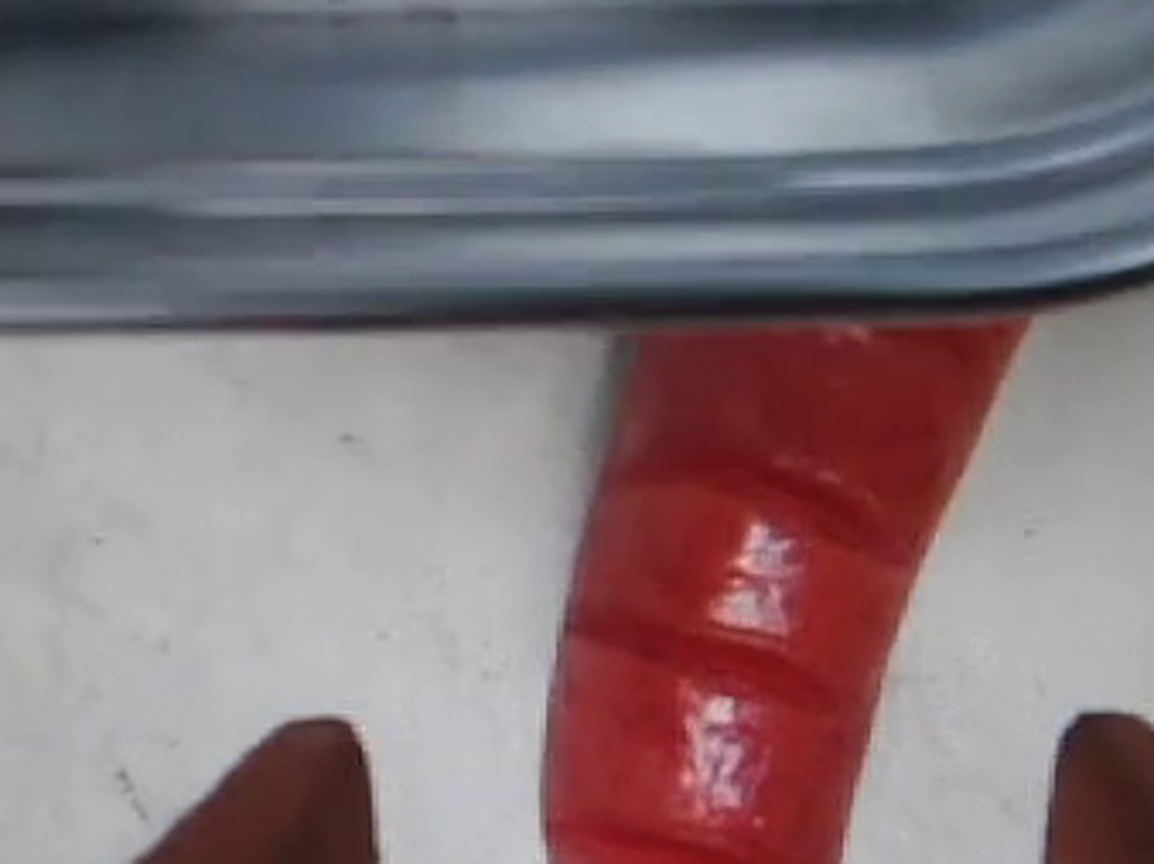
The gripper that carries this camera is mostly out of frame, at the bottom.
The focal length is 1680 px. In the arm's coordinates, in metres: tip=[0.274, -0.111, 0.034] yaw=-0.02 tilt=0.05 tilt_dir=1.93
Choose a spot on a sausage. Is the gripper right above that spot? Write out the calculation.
Sausage: pixel (783, 462)
Spot straight below the gripper: (715, 762)
Error right in the picture ≈ 0.004 m
Error up in the picture ≈ 0.025 m
Picture right, in the arm's axes = (cos(yaw), sin(yaw)) = (cos(-0.02), sin(-0.02)) = (1.000, -0.020)
Picture up, in the arm's axes = (-sin(yaw), cos(yaw)) = (0.020, 1.000)
Move = error right × picture right + error up × picture up = 0.004 × (1.000, -0.020) + 0.025 × (0.020, 1.000) = (0.005, 0.025) m
Target = tip + move = (0.274, -0.111) + (0.005, 0.025) = (0.279, -0.086) m
Distance to move = √(0.005² + 0.025²) = 0.025 m
Lined up (within 0.02 m)? 0.025 ≥ 0.02, so no
